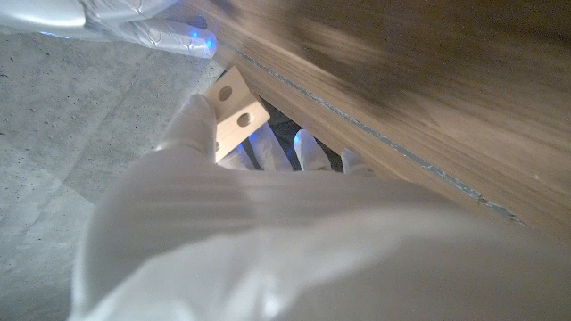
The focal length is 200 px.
Q: How much distance separates the camera from the surface at x=367, y=132? Use a full sentence.
A: The range from the camera to the surface at x=367, y=132 is 0.258 meters.
Q: How much distance separates the camera from the surface at x=268, y=83? Use a full sentence.
A: The range from the camera to the surface at x=268, y=83 is 0.437 meters.
Q: How much distance separates the camera from the surface at x=459, y=171? Use a full sentence.
A: The range from the camera to the surface at x=459, y=171 is 0.177 meters.
Q: How much distance separates the camera from the surface at x=432, y=46? Use a full sentence.
A: The range from the camera to the surface at x=432, y=46 is 0.103 meters.
Q: How much distance separates the camera from the surface at x=498, y=59? Use a full sentence.
A: The range from the camera to the surface at x=498, y=59 is 0.086 meters.
